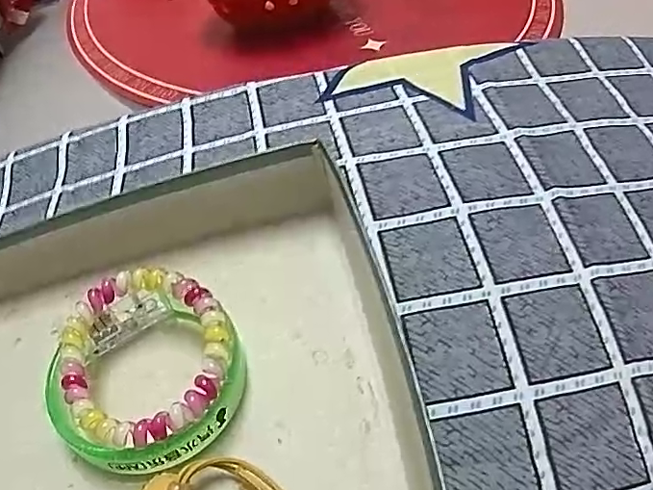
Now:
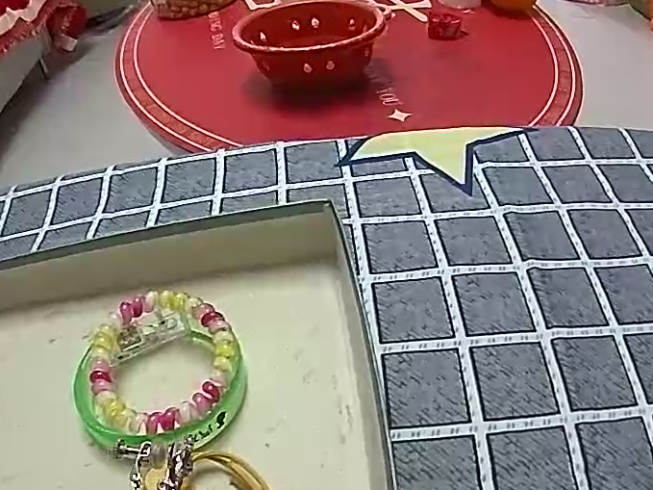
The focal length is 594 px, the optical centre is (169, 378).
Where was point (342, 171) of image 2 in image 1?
[325, 107]
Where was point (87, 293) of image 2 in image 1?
[52, 280]
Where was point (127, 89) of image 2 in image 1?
[81, 52]
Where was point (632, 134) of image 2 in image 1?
[636, 42]
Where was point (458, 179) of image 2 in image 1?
[457, 104]
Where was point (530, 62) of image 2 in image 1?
out of view
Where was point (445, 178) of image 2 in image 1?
[443, 104]
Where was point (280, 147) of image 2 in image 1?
[251, 89]
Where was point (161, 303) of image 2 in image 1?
[135, 284]
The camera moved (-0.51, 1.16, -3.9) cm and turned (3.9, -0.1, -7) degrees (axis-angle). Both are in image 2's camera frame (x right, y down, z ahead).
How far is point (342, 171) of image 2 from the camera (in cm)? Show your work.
Match in image 1: (325, 107)
Lens distortion: too large to triangulate
Depth by eye: about 32.7 cm
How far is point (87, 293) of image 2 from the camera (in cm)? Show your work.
Match in image 1: (52, 280)
Lens distortion: small
With the camera's turn undone = (52, 280) rotated by (-3.9, 0.1, 7) degrees = (64, 308)
Parallax in x = 64 - 87 = -23 px
Pixels from centre = 64 - 169 = -105 px
Depth = (focal length * move right - pixels from centre * move ahead) / parallax = (594 * (-0.51) - (-105) * (-3.9)) / (-23) = (-302.94 - 409.5) / (-23) = -712.44 / (-23) = 31.0 cm
